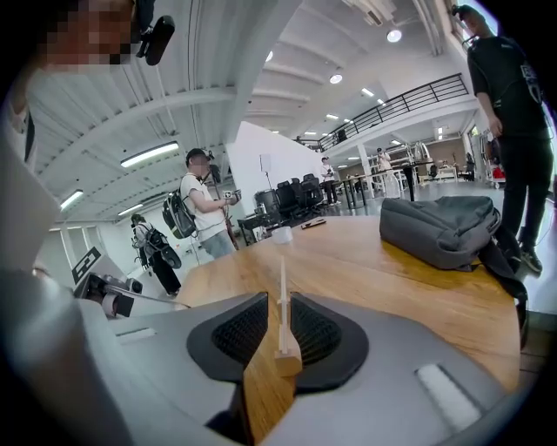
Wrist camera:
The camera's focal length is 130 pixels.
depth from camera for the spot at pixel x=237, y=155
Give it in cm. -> 290.8 centimeters
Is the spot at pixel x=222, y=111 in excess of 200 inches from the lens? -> no
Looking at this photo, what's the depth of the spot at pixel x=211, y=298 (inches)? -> 13.9 inches
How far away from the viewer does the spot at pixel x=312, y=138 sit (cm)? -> 515.3 centimeters
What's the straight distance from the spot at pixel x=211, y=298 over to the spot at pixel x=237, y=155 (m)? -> 3.305 meters
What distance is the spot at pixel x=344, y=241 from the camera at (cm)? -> 47.6 centimeters
